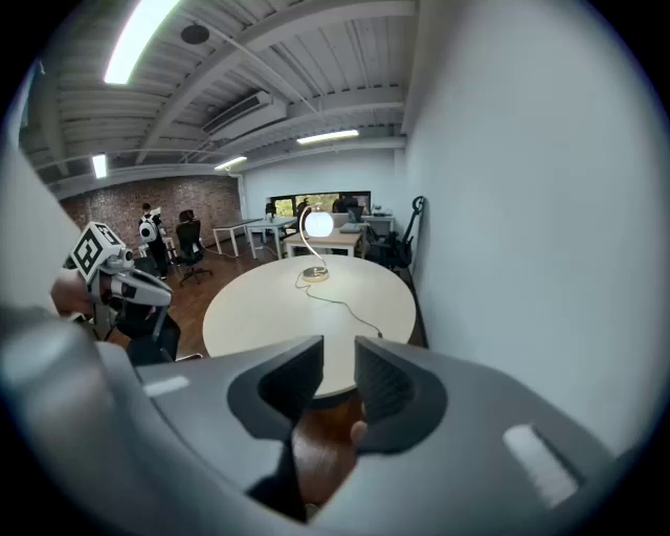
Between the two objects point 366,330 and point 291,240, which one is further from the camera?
point 291,240

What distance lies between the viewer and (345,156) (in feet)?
11.957

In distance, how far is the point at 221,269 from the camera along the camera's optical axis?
2824mm

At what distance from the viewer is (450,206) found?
0.925m

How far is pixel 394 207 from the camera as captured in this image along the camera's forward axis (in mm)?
3608

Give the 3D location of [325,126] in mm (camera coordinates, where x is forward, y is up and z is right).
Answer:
(2990, 3189, -317)

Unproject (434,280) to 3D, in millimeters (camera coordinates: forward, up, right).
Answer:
(1192, -136, 796)

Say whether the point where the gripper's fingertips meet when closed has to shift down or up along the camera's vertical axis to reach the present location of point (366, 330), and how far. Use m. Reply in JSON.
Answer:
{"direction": "down", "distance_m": 0.174}

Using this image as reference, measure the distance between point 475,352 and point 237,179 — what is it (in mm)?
6933

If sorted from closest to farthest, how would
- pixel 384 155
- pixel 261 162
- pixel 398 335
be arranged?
pixel 398 335
pixel 384 155
pixel 261 162

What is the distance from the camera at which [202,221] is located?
3.998 metres

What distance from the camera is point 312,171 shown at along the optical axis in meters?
4.045

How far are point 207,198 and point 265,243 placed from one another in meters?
2.582

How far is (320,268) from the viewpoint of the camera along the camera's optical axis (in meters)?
0.912

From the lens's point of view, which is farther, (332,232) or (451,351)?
(332,232)

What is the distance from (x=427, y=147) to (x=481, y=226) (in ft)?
4.319

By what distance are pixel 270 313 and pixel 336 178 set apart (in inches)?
164.53

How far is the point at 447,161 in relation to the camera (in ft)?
2.962

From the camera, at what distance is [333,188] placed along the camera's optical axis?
4.084 m

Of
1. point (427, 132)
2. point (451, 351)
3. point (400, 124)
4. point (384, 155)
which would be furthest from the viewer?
point (384, 155)

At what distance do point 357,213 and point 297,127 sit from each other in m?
2.582

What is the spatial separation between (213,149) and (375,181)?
3.931 metres

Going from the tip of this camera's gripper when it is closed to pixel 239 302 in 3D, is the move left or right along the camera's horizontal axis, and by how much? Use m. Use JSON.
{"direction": "left", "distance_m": 0.460}

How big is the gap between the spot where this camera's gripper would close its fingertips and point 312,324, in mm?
480

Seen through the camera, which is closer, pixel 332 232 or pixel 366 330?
pixel 366 330

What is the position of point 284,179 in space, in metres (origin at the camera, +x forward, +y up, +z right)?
(4.375, 2.572, -1.664)

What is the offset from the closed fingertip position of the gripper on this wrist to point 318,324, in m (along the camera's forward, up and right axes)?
(0.441, -0.165, -0.065)
